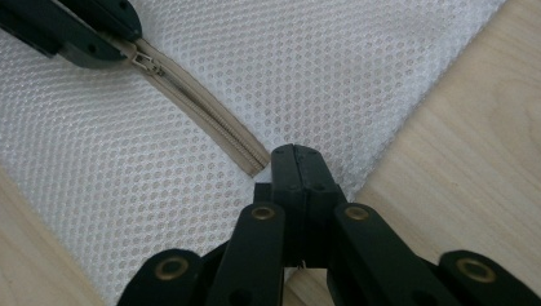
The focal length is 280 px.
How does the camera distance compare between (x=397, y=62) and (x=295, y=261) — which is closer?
(x=295, y=261)

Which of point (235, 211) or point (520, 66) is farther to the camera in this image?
point (520, 66)

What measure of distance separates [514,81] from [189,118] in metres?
0.133

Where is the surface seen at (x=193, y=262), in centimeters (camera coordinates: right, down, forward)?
(-1.5, 2.2, 5.6)

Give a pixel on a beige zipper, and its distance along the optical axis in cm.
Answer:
(204, 120), 10.5 cm

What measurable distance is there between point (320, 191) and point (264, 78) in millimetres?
69

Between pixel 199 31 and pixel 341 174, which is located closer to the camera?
pixel 341 174

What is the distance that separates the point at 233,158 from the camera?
0.331ft

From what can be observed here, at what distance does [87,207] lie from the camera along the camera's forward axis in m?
0.102

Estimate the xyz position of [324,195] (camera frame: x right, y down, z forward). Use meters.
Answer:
(0.013, 0.011, 0.070)

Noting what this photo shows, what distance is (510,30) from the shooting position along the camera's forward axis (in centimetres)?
12.0

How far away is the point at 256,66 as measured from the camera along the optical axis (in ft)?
0.412

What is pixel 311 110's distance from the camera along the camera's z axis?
103mm

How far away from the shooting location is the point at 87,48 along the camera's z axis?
10.4cm

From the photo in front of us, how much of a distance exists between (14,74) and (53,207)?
69 millimetres

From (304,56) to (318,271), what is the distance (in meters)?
0.090

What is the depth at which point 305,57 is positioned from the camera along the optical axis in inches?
4.90

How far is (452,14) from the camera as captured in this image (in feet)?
0.396
